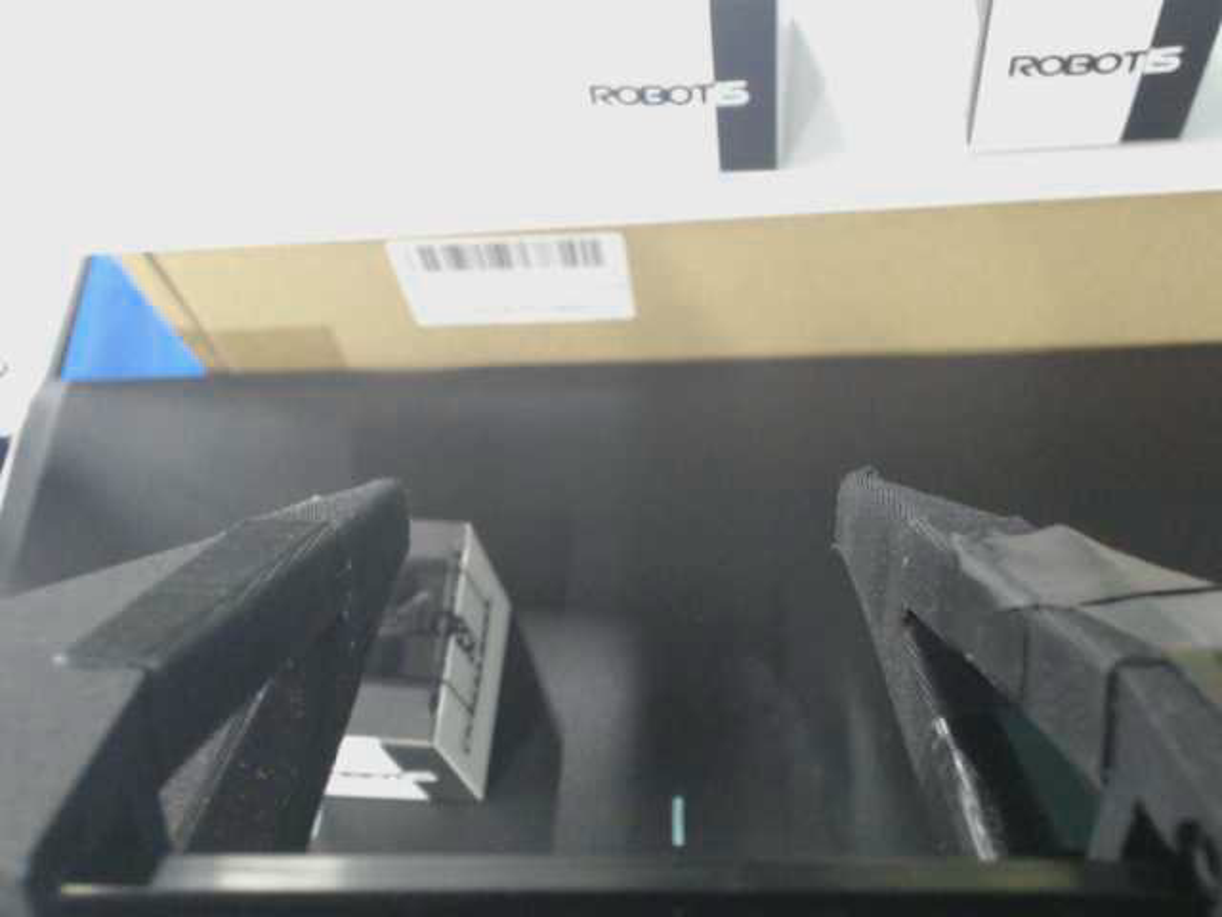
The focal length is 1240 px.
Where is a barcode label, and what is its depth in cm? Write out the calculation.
Location: (506, 277)
Opposite edges: (399, 284), (630, 275)
Size in pixels = sqrt((630 - 399)^2 + (284 - 275)^2) = 231 px
Real size: about 7.0 cm
Depth = focal length * real size / size in pixels = 1240 * 7.0 / 231 = 37.6 cm
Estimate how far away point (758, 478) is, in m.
0.375
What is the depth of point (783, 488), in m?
0.373
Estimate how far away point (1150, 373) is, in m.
0.378
